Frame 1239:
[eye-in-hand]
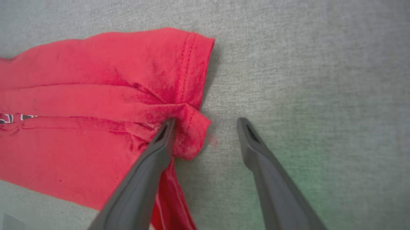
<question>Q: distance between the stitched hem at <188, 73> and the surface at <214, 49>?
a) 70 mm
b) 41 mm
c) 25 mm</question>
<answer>c</answer>
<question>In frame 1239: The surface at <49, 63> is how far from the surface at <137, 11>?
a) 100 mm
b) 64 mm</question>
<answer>a</answer>
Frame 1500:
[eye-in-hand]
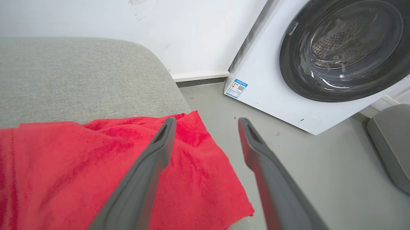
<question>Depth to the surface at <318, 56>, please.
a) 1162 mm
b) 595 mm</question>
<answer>b</answer>
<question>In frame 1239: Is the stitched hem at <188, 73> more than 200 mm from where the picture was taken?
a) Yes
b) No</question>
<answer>b</answer>
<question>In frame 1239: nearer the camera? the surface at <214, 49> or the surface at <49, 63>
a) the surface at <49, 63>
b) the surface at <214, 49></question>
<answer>b</answer>
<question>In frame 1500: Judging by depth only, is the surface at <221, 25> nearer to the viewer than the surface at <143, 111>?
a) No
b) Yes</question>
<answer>a</answer>
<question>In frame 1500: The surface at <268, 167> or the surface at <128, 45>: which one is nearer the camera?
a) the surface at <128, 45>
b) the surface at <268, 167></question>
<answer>b</answer>
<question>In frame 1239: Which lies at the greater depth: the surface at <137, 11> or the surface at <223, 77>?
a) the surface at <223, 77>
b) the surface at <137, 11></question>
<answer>b</answer>
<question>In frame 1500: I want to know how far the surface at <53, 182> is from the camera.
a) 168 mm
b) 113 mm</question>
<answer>b</answer>
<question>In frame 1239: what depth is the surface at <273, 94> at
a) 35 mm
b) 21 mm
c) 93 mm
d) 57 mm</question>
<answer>c</answer>
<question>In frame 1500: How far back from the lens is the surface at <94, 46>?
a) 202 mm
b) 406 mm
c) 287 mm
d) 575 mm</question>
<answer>c</answer>
